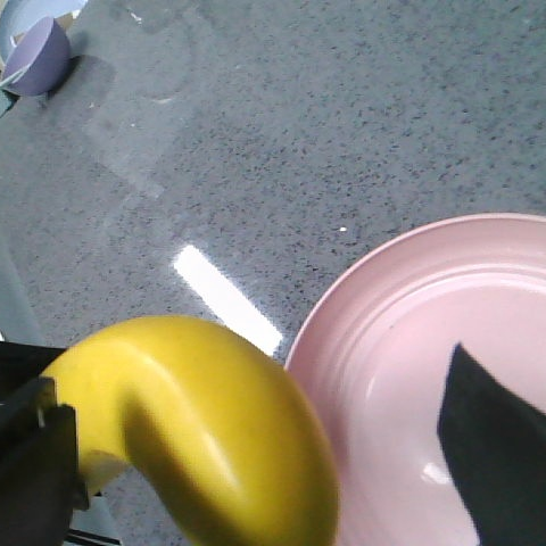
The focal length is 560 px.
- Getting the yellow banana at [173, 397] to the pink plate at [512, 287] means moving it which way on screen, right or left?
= right
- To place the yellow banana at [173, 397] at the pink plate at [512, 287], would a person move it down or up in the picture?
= up
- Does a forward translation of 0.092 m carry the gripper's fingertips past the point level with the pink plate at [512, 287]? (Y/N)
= N
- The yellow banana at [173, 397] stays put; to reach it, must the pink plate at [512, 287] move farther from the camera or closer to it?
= closer
